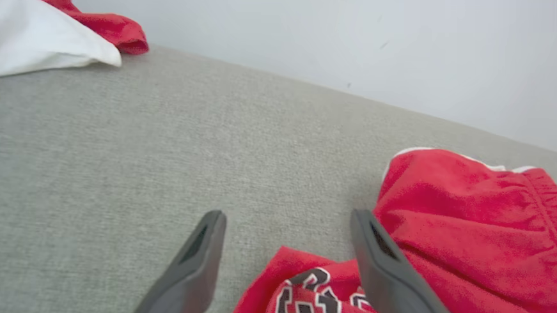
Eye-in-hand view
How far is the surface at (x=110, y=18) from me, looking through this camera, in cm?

25.7 centimeters

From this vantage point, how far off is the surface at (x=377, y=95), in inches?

26.2 inches

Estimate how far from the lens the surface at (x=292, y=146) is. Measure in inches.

9.1 inches

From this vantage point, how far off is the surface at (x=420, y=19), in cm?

56.4 centimeters

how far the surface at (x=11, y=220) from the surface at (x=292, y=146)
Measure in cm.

16.4 centimeters

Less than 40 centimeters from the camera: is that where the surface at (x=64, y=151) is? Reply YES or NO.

YES

